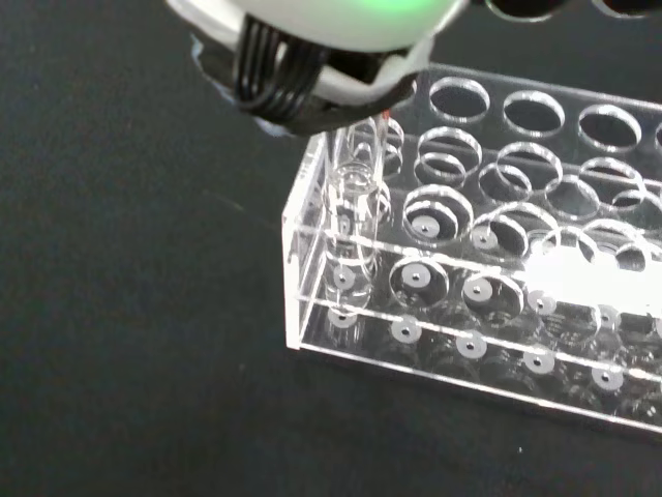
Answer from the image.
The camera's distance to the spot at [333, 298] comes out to 21.0 centimeters.
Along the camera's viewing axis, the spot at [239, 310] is 23.9 centimeters out.
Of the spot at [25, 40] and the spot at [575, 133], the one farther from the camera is the spot at [25, 40].
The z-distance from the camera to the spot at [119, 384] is 22.0 centimeters.
